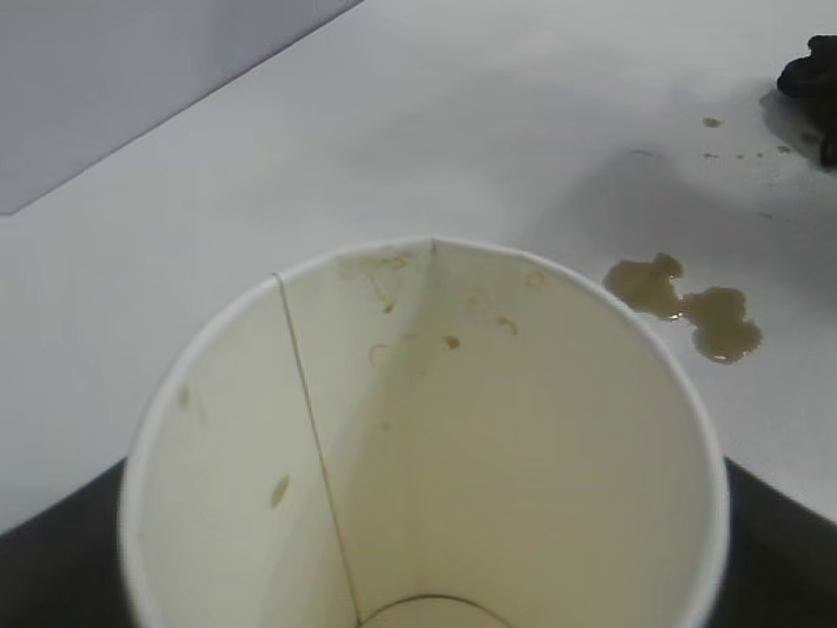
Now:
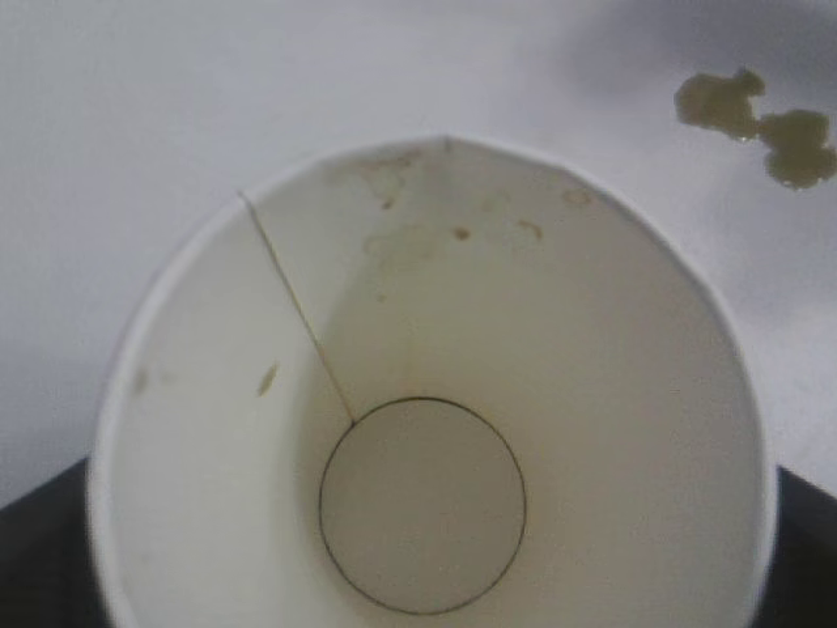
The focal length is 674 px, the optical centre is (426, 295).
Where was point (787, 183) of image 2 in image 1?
[718, 358]
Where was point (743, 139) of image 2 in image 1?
[670, 318]
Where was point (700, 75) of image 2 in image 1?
[623, 262]
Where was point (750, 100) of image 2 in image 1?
[670, 282]
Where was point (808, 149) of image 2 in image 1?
[730, 324]
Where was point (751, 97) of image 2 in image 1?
[671, 279]
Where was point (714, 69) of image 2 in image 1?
[635, 257]
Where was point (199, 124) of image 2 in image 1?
[160, 339]
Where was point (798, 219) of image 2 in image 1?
[731, 391]
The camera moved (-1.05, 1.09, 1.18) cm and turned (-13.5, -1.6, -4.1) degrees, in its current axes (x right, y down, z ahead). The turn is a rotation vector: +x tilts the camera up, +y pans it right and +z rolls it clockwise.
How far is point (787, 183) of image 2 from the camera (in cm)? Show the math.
Same point in image 1: (718, 358)
Lens distortion: small
Corrected for the turn = (718, 358) rotated by (13.5, 1.6, 4.1) degrees = (742, 220)
Parallax in x = 742 - 787 = -45 px
Pixels from centre = 742 - 426 = 316 px
Depth = (focal length × move right - pixels from centre × move ahead) / parallax = (674 × (-1.05) - 316 × 1.18) / (-45) = (-707.7 - 372.88) / (-45) = -1080.58 / (-45) = 24.0 cm
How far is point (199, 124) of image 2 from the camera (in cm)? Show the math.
Same point in image 1: (160, 339)
Lens distortion: small
Corrected for the turn = (160, 339) rotated by (13.5, 1.6, 4.1) degrees = (181, 161)
Parallax in y = 161 - 124 = 37 px
Pixels from centre = 161 - 295 = -134 px
Depth = (focal length × move down - pixels from centre × move ahead) / parallax = (674 × 1.09 - (-134) × 1.18) / 37 = (734.66 - (-158.12)) / 37 = 892.78 / 37 = 24.1 cm
